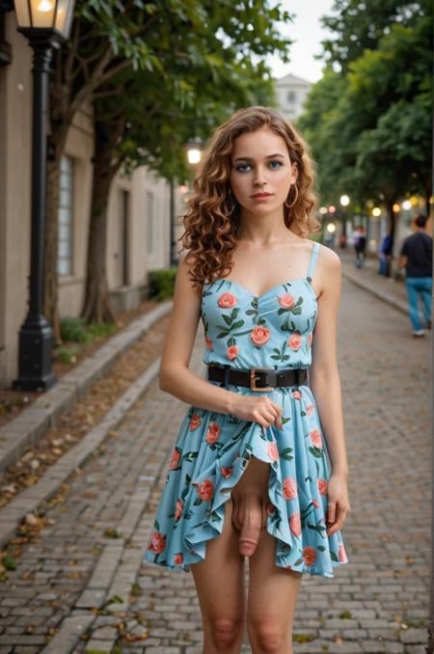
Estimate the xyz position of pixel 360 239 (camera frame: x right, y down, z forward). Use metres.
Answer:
(6.85, -4.17, 39.09)

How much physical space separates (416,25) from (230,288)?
19266mm

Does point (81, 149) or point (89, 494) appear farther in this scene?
point (81, 149)

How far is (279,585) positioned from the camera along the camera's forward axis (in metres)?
2.42

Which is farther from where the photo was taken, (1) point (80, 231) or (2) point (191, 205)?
(1) point (80, 231)

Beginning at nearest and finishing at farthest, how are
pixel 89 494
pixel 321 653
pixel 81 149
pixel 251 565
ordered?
1. pixel 251 565
2. pixel 321 653
3. pixel 89 494
4. pixel 81 149

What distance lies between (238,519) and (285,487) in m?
0.17

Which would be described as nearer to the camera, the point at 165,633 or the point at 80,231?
the point at 165,633

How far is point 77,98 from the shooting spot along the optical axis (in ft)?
34.5

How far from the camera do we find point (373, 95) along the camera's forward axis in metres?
22.2

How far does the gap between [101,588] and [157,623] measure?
1.45 ft

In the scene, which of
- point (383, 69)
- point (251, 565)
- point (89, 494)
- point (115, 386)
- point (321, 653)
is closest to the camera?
point (251, 565)

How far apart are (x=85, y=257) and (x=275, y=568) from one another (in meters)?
14.0

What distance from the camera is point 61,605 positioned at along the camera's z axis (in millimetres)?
4113

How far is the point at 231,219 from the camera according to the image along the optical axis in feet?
8.80

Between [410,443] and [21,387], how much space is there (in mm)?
4008

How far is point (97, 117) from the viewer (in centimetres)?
1368

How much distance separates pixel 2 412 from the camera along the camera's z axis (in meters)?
7.68

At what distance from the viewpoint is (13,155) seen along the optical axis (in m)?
9.12

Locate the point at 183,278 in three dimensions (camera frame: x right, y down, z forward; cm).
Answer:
(-10, -15, 256)

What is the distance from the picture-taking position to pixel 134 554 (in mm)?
4789

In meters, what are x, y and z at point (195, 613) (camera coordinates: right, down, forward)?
(-0.11, 1.43, 4.09)

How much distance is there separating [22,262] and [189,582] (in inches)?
236
